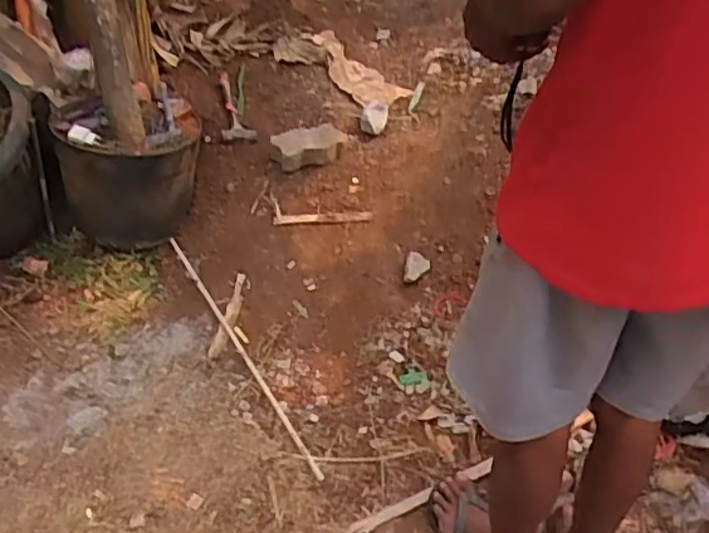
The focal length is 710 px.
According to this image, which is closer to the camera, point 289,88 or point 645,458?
point 645,458

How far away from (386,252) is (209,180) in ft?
1.728

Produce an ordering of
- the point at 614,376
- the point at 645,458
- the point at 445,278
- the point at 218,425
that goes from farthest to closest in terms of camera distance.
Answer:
the point at 445,278 > the point at 218,425 > the point at 645,458 > the point at 614,376

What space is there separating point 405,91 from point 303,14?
1.609 feet

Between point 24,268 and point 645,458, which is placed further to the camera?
point 24,268

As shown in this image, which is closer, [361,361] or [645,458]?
[645,458]

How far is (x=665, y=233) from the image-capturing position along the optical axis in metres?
0.757

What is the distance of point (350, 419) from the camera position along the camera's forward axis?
157.2cm

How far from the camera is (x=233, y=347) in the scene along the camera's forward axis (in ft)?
5.513

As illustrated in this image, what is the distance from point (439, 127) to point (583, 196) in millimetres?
1443

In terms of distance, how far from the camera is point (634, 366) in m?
0.949

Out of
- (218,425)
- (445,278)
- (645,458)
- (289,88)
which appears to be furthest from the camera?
(289,88)

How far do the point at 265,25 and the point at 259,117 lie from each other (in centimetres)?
37.2

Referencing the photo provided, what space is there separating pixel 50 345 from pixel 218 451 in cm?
50.1

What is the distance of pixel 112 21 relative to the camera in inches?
62.99

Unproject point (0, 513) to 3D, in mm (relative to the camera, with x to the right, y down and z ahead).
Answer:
(-675, 471, 1357)

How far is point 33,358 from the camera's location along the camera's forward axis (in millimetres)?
1627

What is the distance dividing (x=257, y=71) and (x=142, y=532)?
1.397 metres

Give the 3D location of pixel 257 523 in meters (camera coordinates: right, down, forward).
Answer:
(-0.189, 0.499, 1.381)

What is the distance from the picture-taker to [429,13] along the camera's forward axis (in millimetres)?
2477

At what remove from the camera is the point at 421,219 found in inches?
76.73

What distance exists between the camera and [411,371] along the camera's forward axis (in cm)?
166.5

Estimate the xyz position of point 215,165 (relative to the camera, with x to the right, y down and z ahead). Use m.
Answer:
(-0.387, -0.282, 1.982)
